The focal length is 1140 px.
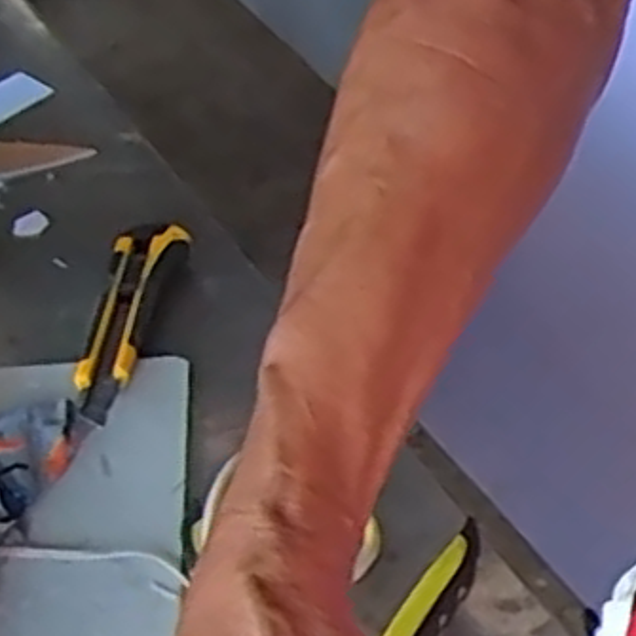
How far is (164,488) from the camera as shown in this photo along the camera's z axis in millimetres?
552

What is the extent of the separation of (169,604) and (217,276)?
223mm

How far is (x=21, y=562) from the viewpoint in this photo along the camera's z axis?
20.34 inches

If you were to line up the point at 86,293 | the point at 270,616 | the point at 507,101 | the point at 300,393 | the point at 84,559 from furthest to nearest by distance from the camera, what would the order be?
the point at 86,293 → the point at 84,559 → the point at 507,101 → the point at 300,393 → the point at 270,616

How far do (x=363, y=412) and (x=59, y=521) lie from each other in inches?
10.23

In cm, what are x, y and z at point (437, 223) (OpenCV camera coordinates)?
(3.6, -2.9, 34.7)

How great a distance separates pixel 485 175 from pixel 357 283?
5.9 cm

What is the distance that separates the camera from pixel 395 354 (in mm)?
336

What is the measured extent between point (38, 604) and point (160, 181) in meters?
0.30

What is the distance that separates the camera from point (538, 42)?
37.0 centimetres

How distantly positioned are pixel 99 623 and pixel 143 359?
0.506ft

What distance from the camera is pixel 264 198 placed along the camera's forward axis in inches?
69.51

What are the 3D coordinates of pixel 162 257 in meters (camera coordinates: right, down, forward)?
(-0.090, -0.035, 0.656)

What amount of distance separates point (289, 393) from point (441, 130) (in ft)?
0.32

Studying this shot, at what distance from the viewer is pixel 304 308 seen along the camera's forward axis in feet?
1.09

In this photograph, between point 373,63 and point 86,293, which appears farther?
point 86,293

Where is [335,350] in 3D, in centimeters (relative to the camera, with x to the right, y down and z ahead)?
(0.5, 0.9, 32.5)

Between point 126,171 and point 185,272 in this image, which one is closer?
point 185,272

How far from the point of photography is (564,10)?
377 mm

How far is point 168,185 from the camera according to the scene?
707 mm

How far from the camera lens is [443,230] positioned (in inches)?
13.72

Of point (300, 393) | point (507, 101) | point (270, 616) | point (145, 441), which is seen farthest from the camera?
point (145, 441)
